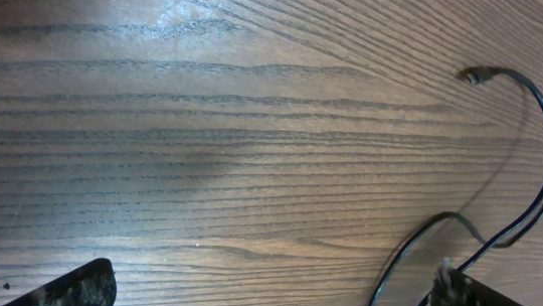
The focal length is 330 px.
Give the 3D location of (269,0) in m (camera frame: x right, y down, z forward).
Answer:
(-0.001, -0.075, 0.163)

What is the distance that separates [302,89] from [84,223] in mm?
133

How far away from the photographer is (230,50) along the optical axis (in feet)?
0.533

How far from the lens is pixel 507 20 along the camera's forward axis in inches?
9.75

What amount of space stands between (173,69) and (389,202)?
195 mm

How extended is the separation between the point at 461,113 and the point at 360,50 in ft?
0.405

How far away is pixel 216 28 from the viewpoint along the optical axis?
156mm

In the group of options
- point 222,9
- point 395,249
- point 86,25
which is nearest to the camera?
point 86,25

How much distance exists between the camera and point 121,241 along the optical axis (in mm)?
171

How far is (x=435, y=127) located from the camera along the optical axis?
255mm

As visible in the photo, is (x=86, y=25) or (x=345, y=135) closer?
(x=86, y=25)

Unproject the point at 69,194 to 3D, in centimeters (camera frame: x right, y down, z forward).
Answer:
(-9.4, 2.0, 15.2)

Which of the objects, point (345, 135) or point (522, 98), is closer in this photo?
point (345, 135)

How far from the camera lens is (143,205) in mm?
170

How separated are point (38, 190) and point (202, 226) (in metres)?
0.082

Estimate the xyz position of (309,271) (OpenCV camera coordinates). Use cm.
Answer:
(2.9, 9.1, 24.7)

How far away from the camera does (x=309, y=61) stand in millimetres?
185

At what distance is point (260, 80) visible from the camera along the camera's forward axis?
0.175 m

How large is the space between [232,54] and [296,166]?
79mm

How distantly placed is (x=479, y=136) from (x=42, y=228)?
325mm

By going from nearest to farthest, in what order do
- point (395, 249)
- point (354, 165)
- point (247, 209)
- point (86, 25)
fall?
point (86, 25) → point (247, 209) → point (354, 165) → point (395, 249)

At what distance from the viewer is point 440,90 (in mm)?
242

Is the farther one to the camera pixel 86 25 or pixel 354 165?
pixel 354 165
